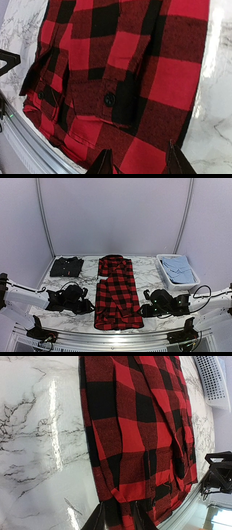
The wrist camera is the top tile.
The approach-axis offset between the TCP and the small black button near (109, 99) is 0.055 metres.
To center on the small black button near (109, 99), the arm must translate left.
